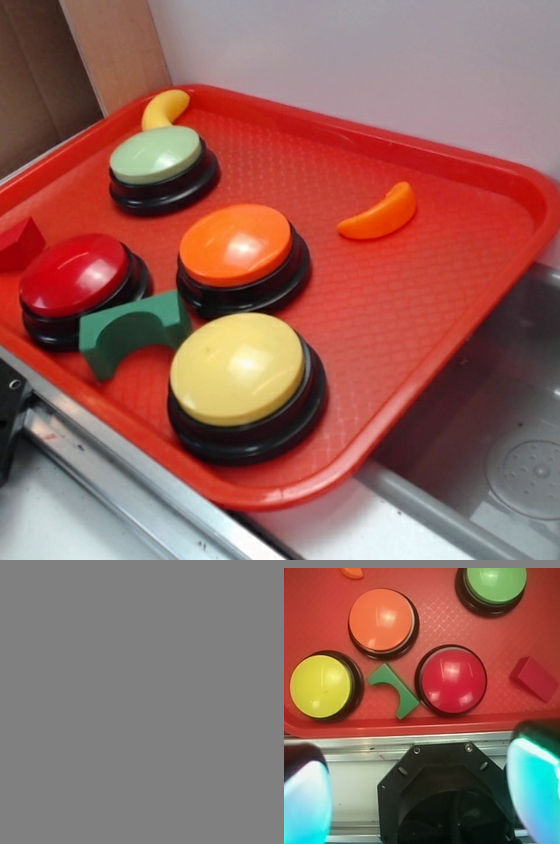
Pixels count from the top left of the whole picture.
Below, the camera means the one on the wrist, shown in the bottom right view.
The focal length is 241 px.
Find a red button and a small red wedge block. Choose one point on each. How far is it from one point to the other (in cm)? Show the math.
Red button: at (453, 679), depth ≈ 27.0 cm
Small red wedge block: at (534, 679), depth ≈ 29.3 cm
Offset in the image plane ≈ 10.4 cm
Depth offset = 29.3 - 27.0 = 2.3 cm
Distance = sqrt(offset in the image plane^2 + depth offset^2) = sqrt(10.4^2 + 2.3^2) = 10.7 cm
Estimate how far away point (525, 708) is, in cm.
30.5
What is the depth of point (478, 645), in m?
0.305
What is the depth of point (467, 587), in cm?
28.7
